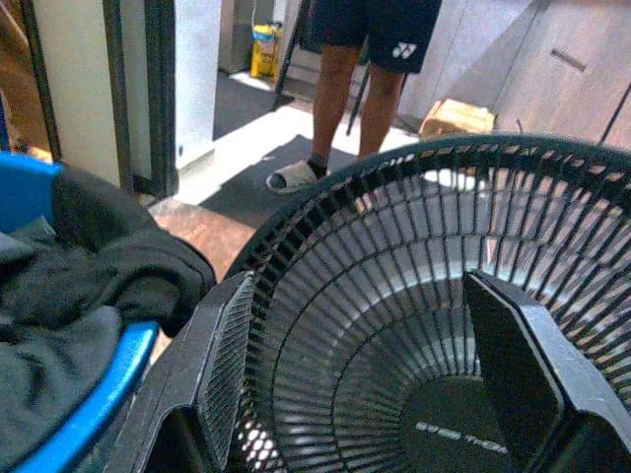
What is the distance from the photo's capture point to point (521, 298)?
3.49 inches

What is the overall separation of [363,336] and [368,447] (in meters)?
0.07

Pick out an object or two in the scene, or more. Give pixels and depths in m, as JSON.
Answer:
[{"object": "fan", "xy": [395, 305], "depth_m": 0.213}]

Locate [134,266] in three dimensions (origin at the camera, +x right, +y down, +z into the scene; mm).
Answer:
(-94, 18, 207)

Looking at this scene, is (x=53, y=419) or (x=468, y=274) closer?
(x=468, y=274)

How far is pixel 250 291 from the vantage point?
0.349 feet

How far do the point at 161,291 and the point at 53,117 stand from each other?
3.570 feet

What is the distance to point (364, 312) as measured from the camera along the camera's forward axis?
213 mm

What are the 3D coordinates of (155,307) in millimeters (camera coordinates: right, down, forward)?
(-81, 38, 201)

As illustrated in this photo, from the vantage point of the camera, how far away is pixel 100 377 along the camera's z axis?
16.8cm

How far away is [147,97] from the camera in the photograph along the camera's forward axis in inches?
39.39

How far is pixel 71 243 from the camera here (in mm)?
282

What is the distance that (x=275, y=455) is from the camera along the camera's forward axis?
240 millimetres

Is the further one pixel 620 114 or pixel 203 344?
pixel 620 114

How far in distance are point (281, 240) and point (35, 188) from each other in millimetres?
202

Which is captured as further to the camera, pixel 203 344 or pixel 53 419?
pixel 53 419

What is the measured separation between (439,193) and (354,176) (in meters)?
0.04

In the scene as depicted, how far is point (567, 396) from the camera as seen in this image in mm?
68
